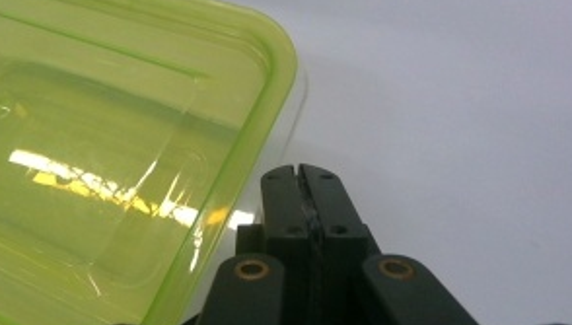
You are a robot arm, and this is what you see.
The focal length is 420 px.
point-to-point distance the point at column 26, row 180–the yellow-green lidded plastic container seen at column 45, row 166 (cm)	0.9
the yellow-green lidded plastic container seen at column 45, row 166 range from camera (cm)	16.7
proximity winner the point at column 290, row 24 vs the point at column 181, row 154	point at column 181, row 154
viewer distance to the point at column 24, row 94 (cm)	18.3
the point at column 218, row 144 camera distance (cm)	17.1
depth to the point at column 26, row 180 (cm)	16.4
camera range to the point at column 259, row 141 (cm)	16.7
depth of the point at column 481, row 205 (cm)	15.5
